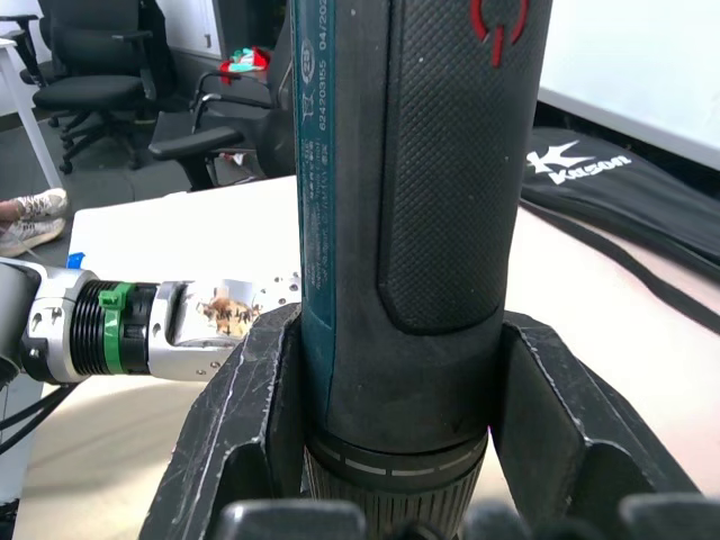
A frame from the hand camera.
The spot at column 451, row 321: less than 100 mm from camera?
yes
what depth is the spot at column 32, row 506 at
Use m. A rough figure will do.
approx. 0.27 m
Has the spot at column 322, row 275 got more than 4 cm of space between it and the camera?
yes
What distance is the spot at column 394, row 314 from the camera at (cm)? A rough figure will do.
approx. 7 cm
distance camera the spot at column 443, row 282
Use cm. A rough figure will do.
approx. 7 cm
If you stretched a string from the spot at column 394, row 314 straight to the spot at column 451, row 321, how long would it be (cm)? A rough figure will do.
approx. 1 cm
